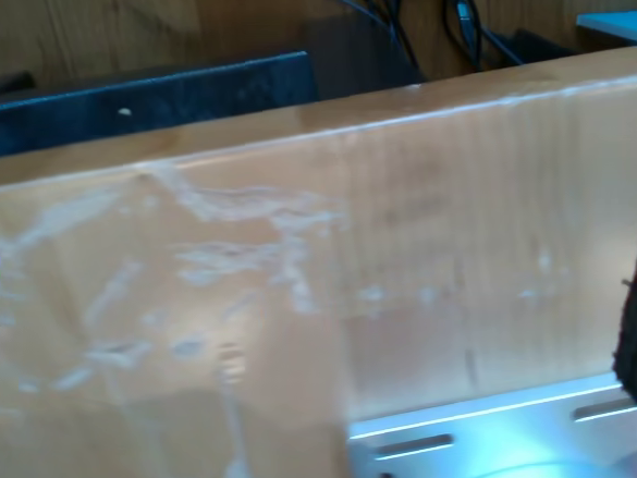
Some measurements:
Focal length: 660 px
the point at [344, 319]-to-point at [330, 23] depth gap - 68 cm
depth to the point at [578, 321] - 24 cm
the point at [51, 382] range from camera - 25 cm
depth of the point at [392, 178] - 22 cm
